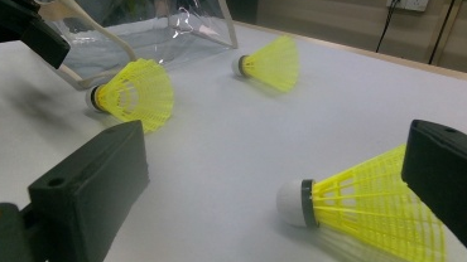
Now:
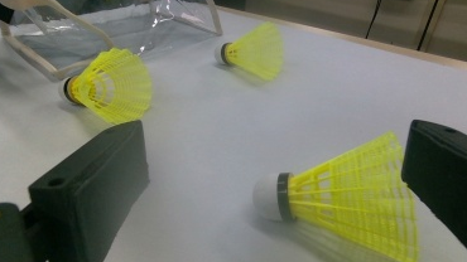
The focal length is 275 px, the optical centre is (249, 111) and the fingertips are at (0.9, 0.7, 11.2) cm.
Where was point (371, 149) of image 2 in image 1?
[395, 156]
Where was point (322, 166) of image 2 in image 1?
[345, 173]
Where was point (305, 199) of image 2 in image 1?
[329, 204]
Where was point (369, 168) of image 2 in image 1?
[393, 174]
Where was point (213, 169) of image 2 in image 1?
[235, 176]
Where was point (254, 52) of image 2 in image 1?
[270, 64]
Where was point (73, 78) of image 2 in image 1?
[100, 87]
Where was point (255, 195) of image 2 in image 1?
[279, 201]
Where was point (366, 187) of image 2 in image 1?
[391, 192]
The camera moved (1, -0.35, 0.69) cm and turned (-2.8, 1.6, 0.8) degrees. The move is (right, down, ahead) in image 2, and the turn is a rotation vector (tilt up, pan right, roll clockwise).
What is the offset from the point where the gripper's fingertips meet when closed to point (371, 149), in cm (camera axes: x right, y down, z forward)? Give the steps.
In image 1: (395, 156)
Lens distortion: small
Without the rotation = (395, 156) rotated by (2.8, -1.6, -0.8) degrees = (385, 140)
Parallax in x = 385 - 371 = 14 px
Pixels from centre = 385 - 249 = 136 px
Depth = (focal length * move right - pixels from centre * move ahead) / parallax = (275 * 1 - 136 * 0.69) / 14 = (275 - 93.84) / 14 = 181.16 / 14 = 12.9 cm
Right of the camera = (x - centre x) * depth / focal length = (371 - 249) * 12.9 / 275 = 5.7 cm
Down from the camera = (y - centre y) * depth / focal length = (149 - 111) * 12.9 / 275 = 1.8 cm
From the fingertips = (right, down, depth) - fingertips = (5.7, 1.8, 12.9) - (0.9, 0.7, 11.2) = (4.8, 1.1, 1.7) cm
Would the fingertips close on that exact spot? maybe
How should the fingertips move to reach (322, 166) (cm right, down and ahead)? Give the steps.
In image 1: (345, 173)
Lens distortion: small
Without the rotation = (345, 173) rotated by (2.8, -1.6, -0.8) degrees = (336, 157)
Parallax in x = 336 - 322 = 14 px
Pixels from centre = 336 - 249 = 87 px
Depth = (focal length * move right - pixels from centre * move ahead) / parallax = (275 * 1 - 87 * 0.69) / 14 = (275 - 60.03) / 14 = 214.97 / 14 = 15.4 cm
Right of the camera = (x - centre x) * depth / focal length = (322 - 249) * 15.4 / 275 = 4.1 cm
Down from the camera = (y - centre y) * depth / focal length = (166 - 111) * 15.4 / 275 = 3.1 cm
From the fingertips = (right, down, depth) - fingertips = (4.1, 3.1, 15.4) - (0.9, 0.7, 11.2) = (3.2, 2.4, 4.2) cm
Would the fingertips close on that exact spot? no
